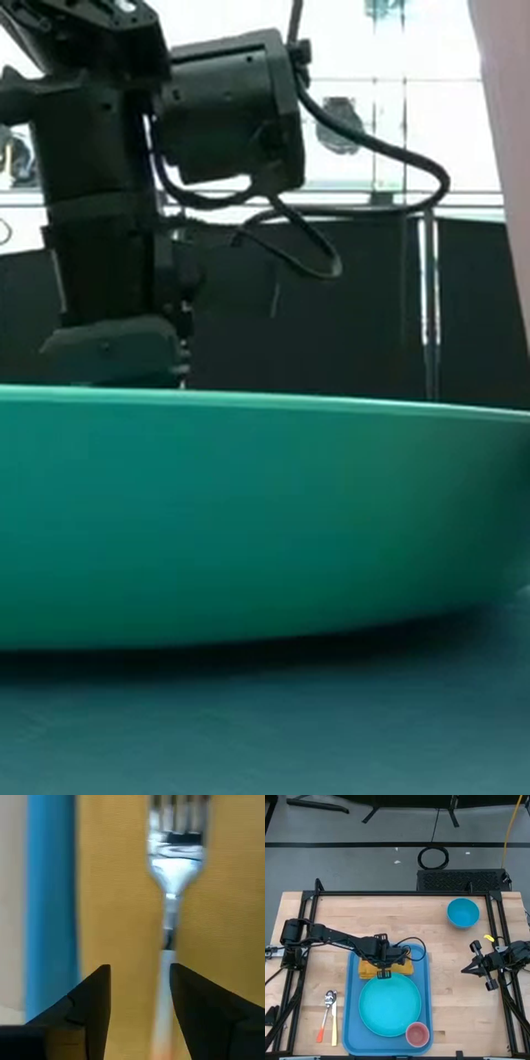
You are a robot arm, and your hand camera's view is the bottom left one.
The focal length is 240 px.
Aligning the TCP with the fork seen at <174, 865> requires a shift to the right.
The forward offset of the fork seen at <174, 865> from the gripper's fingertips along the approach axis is 1.8 centimeters.
